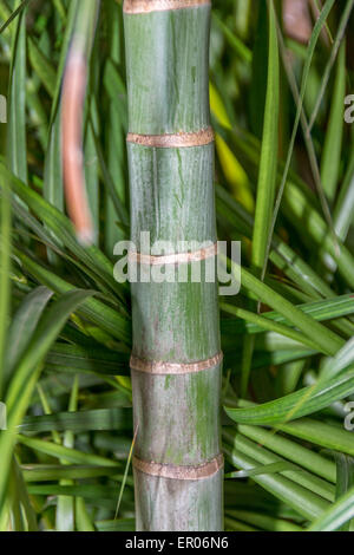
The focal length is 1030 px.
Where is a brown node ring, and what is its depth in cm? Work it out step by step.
Pixel: (174, 366)
Edge pixels: (130, 366), (221, 361)
Apparent span = √((221 − 130)² + (366 − 361)²) = 91 px
Actual span ≈ 7.5 cm
Depth = focal length × actual span / apparent span = 1030 × 7.5 / 91 = 84.9 cm
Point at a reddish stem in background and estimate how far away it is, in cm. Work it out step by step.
Pixel: (76, 144)
Edge pixels: (73, 47), (80, 241)
Apparent span = √((80 − 73)² + (241 − 47)²) = 194 px
Actual span ≈ 11.7 cm
Depth = focal length × actual span / apparent span = 1030 × 11.7 / 194 = 62.1 cm
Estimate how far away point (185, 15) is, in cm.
74.1
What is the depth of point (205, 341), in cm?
84.9
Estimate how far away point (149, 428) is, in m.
0.87
